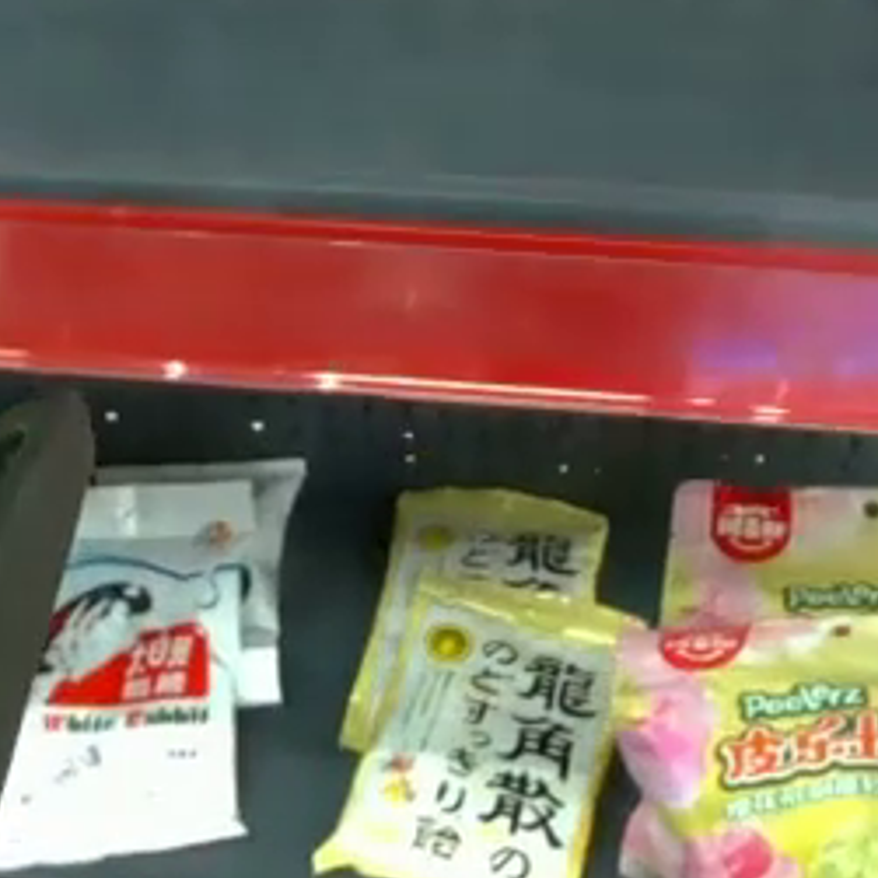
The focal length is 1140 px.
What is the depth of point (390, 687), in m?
0.646
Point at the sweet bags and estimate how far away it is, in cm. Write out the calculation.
Position in the image: (526, 750)
Edges: (384, 717), (599, 780)
Apparent size = sqrt((599 - 384)**2 + (780 - 717)**2) = 224 px
Physical size ~ 11.9 cm
Depth = focal length * physical size / apparent size = 1140 * 11.9 / 224 = 60.6 cm
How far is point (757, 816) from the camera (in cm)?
50.4
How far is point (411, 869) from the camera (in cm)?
56.9
